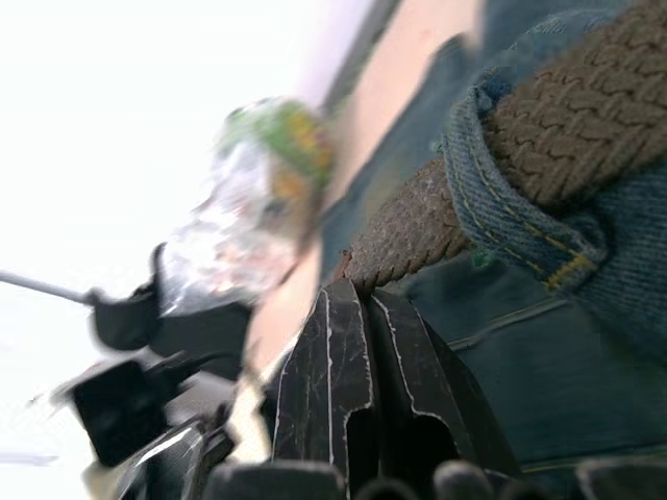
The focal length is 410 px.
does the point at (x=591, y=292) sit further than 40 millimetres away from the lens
Yes
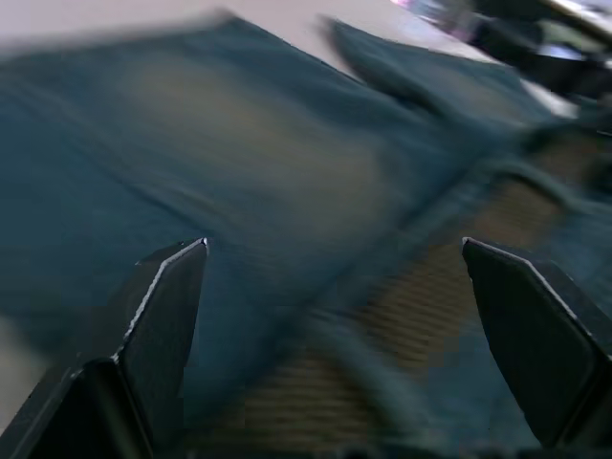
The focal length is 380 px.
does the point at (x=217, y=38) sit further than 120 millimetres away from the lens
Yes
